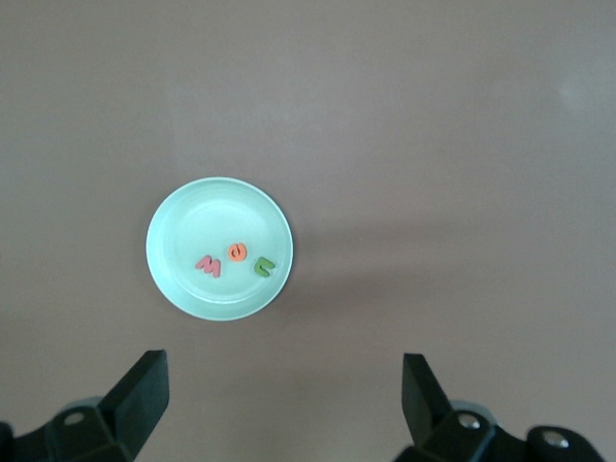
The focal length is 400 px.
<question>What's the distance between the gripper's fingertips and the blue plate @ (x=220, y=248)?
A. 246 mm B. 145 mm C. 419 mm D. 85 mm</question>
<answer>C. 419 mm</answer>
